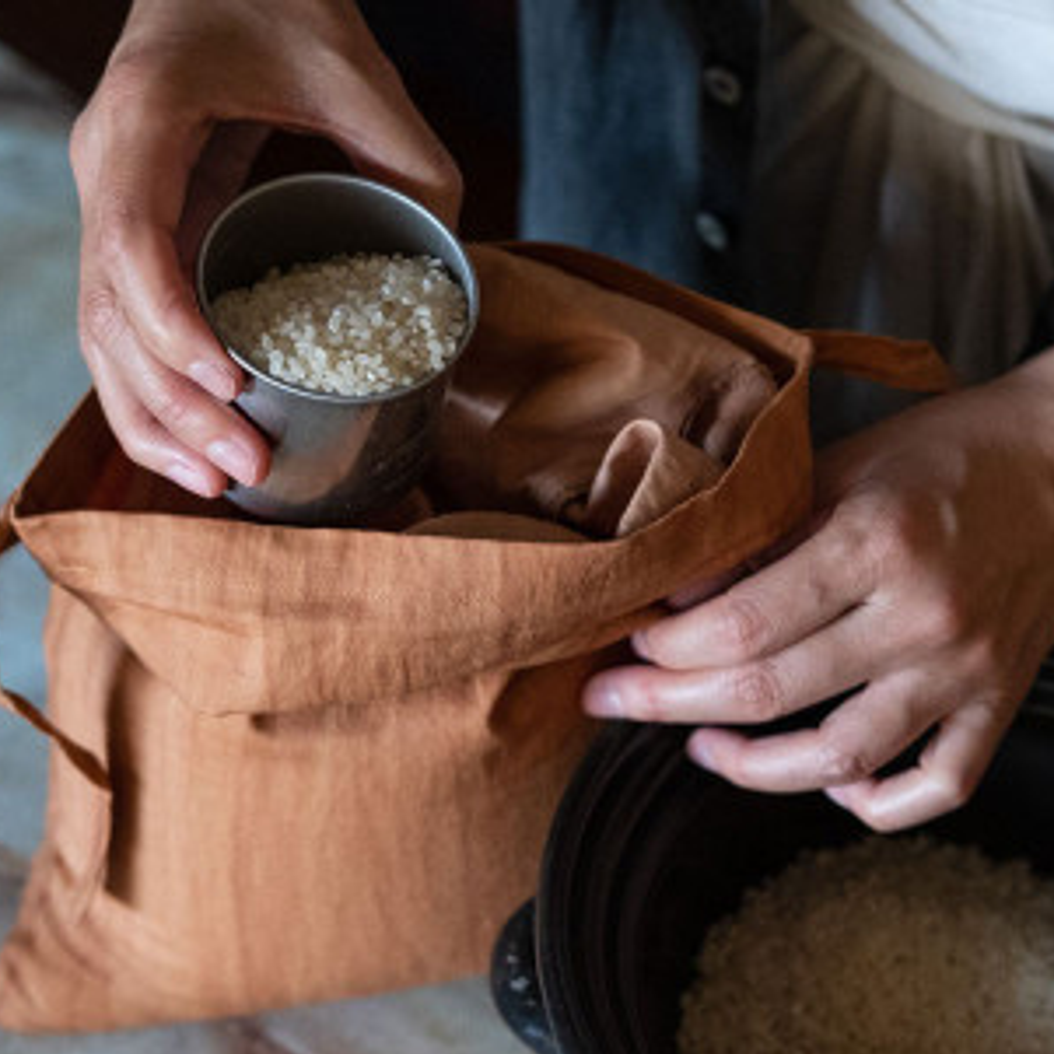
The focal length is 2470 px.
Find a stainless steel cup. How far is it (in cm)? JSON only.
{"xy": [313, 421], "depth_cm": 63.4}
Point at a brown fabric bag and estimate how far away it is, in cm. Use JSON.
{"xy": [372, 653], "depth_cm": 65.1}
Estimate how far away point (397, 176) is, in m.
0.71
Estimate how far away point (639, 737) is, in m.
0.72
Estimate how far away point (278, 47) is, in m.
0.72
